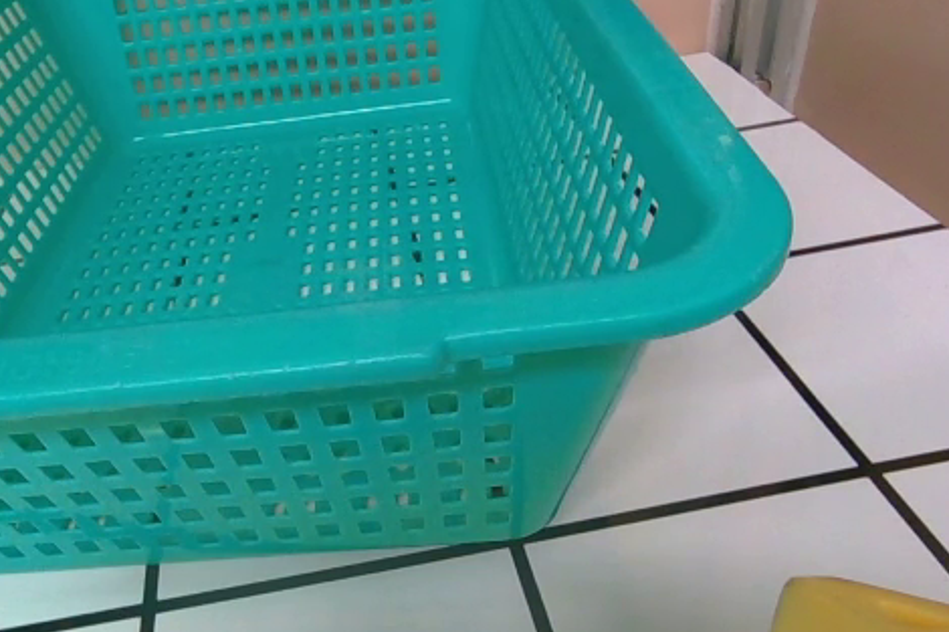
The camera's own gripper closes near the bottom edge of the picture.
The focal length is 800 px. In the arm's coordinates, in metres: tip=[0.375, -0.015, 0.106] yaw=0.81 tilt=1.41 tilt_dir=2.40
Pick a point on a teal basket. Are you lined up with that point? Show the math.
Teal basket: at (275, 231)
Where the gripper would land, going straight down: below the picture
Gap right in the picture ~ -0.052 m
Gap up in the picture ~ 0.256 m
Picture right, in the arm's axes = (cos(yaw), sin(yaw)) = (cos(0.81), sin(0.81)) = (0.689, 0.724)
Picture up, in the arm's axes = (-sin(yaw), cos(yaw)) = (-0.724, 0.689)
Move = gap right * picture right + gap up * picture up = -0.052 * (0.689, 0.724) + 0.256 * (-0.724, 0.689) = (-0.221, 0.139) m
New position = tip + move = (0.375, -0.015) + (-0.221, 0.139) = (0.154, 0.124) m
Length of the move = sqrt((-0.221)**2 + 0.139**2) = 0.261 m
Lined up (within 0.02 m)? 0.261 >= 0.02, so no
